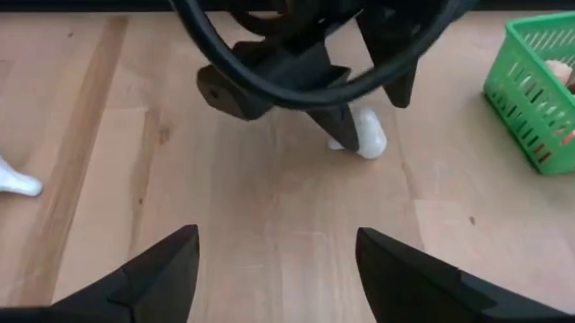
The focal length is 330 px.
- How far should you strafe to line up with the green basket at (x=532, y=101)?
(A) left 185 millimeters
(B) right 185 millimeters
- B
- How far should the fingers shift up or down, in the wrist frame, to be in line with the green basket?
(A) up 28 millimeters
(B) down 28 millimeters
- A
- Please estimate how far the green basket lies ahead of the gripper tips along its pointing axis.
(A) 61 millimeters
(B) 92 millimeters
(C) 40 millimeters
(D) 139 millimeters
- D
